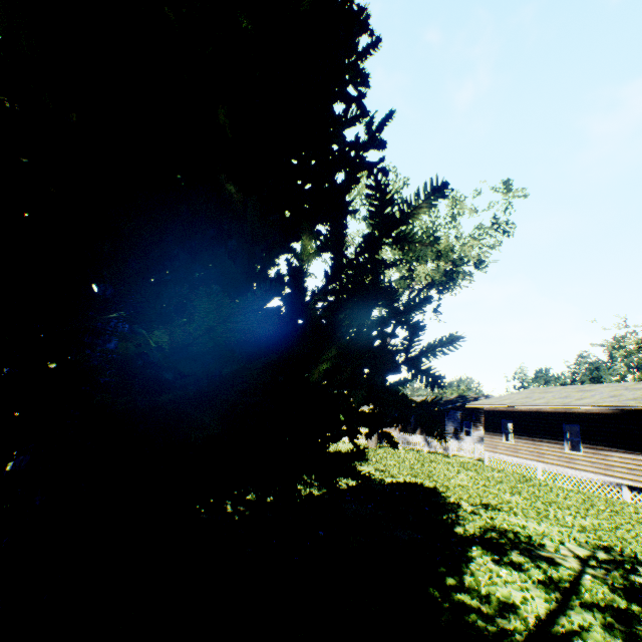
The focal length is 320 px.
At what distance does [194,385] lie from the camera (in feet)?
5.32

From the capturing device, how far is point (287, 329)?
1694 millimetres

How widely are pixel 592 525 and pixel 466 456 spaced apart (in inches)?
903

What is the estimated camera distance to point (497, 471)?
2023cm

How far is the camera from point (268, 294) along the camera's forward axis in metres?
1.50

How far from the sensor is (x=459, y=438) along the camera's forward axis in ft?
111

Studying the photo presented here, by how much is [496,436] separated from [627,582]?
2017 centimetres

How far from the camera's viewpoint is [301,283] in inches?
60.2

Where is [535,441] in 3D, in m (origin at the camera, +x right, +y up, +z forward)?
(13.94, -7.87, 20.89)

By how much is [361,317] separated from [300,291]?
1.37ft

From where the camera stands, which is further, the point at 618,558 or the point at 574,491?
the point at 574,491

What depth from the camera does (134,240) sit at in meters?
2.57

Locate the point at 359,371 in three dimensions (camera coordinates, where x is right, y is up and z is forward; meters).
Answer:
(0.13, -0.17, 1.05)

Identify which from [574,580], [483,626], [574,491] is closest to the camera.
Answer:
[483,626]

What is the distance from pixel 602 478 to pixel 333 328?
2263 centimetres

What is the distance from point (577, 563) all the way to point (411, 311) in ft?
28.3

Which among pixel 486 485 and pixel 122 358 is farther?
pixel 486 485

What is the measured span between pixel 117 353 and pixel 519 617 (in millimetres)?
5815

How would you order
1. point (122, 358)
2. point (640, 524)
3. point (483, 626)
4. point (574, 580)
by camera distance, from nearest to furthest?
point (122, 358)
point (483, 626)
point (574, 580)
point (640, 524)

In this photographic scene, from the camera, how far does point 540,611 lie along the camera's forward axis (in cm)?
444

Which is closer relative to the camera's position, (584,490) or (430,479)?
(430,479)

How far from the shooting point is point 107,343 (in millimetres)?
2562

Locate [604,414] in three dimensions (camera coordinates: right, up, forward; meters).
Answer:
(15.06, -4.99, 17.06)
